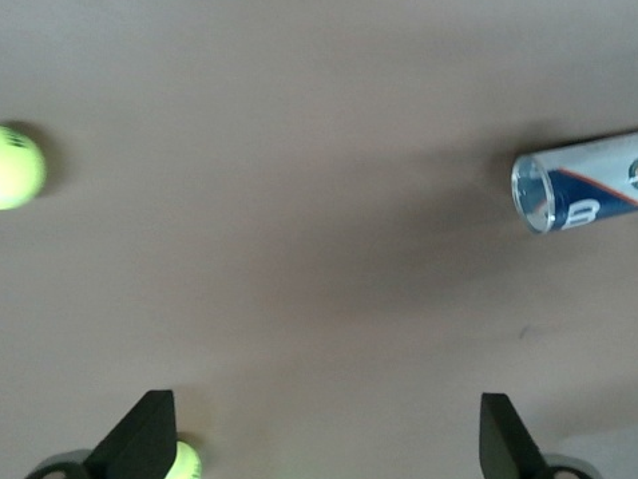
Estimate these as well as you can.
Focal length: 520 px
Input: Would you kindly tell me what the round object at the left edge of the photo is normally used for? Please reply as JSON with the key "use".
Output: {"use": "playing tennis"}
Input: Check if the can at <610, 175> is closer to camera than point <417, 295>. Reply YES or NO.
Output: YES
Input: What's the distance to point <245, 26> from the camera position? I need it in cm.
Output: About 43.4 cm
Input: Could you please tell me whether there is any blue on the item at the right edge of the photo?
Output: Yes, there is.
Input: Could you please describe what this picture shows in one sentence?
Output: Two black gripper fingers reach in over a plain greyish surface, with two yellow-green tennis balls and a clear-ended tube with a blue and white label lying on it.
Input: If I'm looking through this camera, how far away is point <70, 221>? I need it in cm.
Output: About 48.8 cm
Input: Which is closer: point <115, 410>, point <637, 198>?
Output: Point <637, 198>
